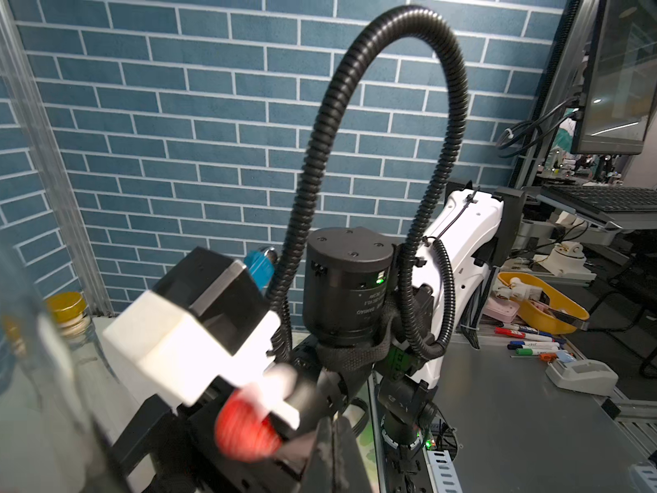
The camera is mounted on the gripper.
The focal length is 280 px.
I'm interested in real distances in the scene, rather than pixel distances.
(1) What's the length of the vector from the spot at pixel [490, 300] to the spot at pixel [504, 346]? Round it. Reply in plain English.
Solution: It's about 14 cm.
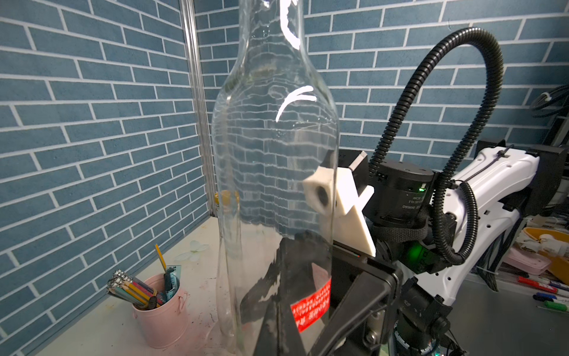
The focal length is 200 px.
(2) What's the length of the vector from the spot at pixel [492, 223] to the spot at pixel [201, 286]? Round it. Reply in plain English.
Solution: It's about 67 cm.
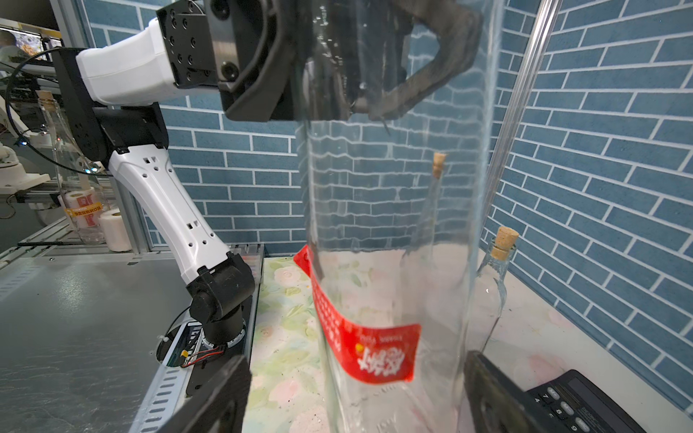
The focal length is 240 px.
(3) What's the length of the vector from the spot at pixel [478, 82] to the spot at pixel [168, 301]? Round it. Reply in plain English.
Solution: It's about 62 cm.
